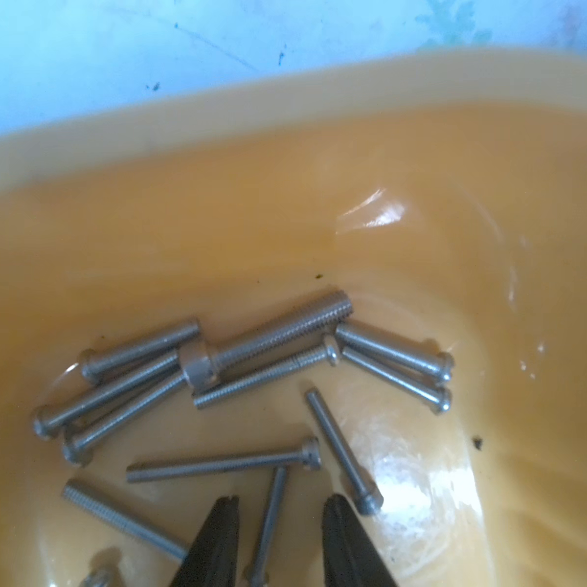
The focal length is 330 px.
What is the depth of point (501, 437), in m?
0.096
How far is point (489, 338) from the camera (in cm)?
9.4
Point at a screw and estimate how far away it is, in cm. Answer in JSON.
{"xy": [367, 498], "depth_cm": 9.4}
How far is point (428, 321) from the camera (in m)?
0.093
